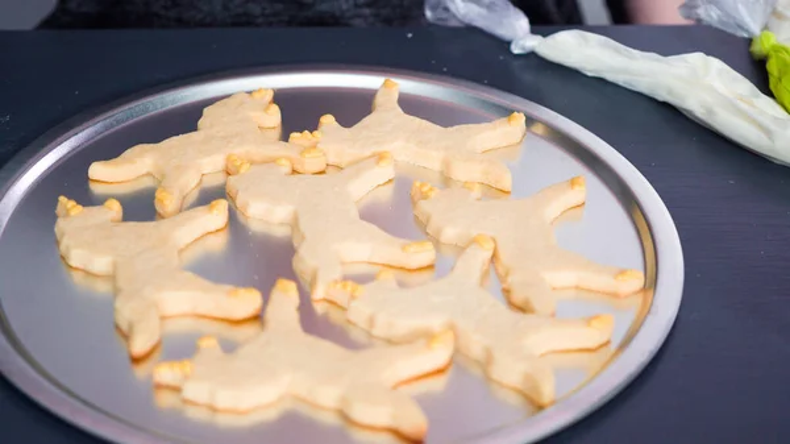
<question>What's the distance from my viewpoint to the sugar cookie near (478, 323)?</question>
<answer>25.0 inches</answer>
